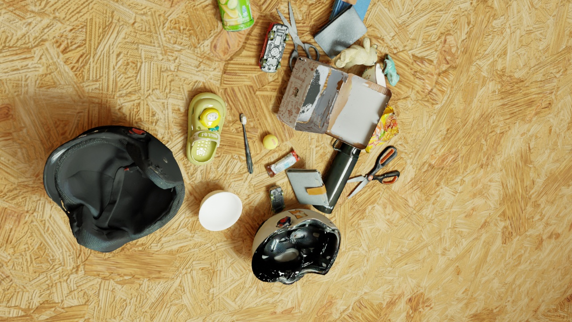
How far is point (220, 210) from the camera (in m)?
1.062
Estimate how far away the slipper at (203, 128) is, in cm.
98.3
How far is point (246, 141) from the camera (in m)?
1.077
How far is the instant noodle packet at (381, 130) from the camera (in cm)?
125.0
